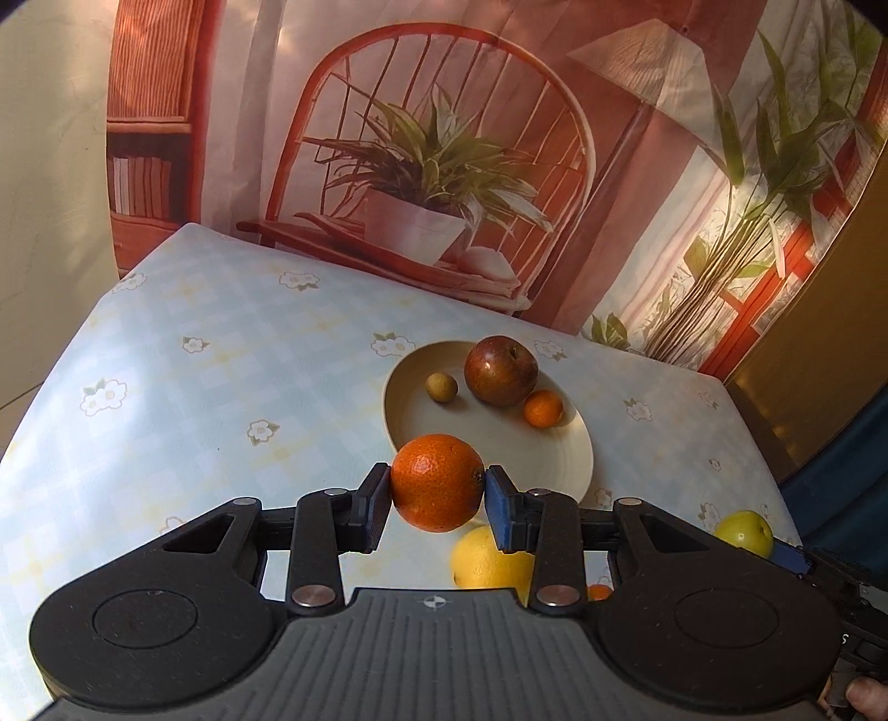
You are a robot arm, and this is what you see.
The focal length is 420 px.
> When handing tools across in bottom-to-top image order, which of the red apple at pixel x=500, y=369 or the green apple at pixel x=744, y=529 passes over last?
The red apple
> If a vertical crop line were drawn between the green apple at pixel x=744, y=529 and the red apple at pixel x=500, y=369, which side, right or left, should you keep to retain the green apple at pixel x=744, y=529?
Right
> Which direction, left or right as seen in the image, should the green apple at pixel x=744, y=529 be nudged to get it farther from the red apple at pixel x=500, y=369?
Right
